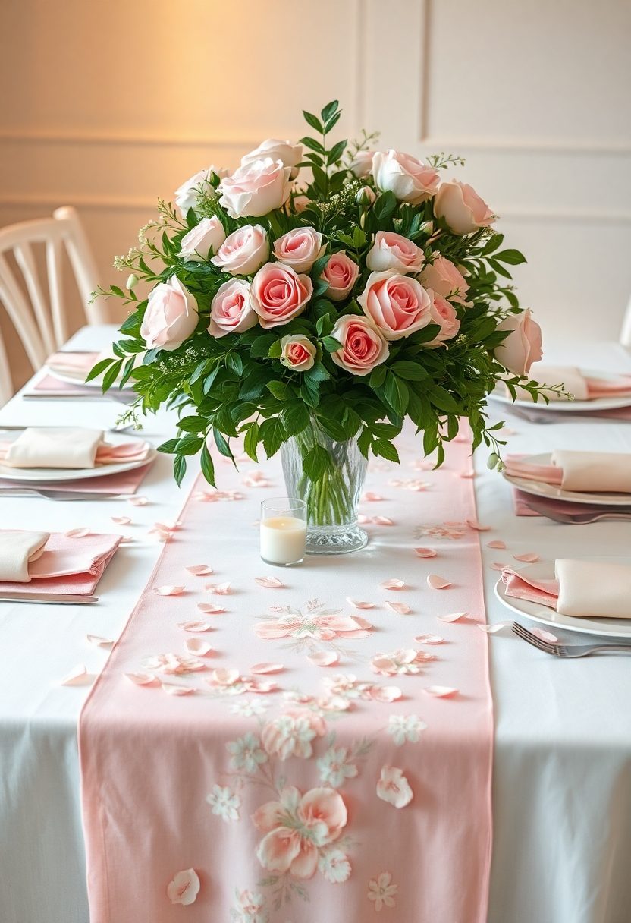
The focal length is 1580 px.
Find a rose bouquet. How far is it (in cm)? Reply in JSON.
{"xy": [323, 313], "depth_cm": 155.6}
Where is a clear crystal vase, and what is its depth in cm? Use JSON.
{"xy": [328, 491], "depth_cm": 170.3}
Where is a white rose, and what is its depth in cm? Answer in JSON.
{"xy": [255, 188], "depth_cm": 155.7}
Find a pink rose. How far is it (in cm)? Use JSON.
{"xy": [169, 316], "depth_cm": 155.7}
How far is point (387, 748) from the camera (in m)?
1.361
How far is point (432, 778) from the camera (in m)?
1.362
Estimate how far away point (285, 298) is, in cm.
153.4
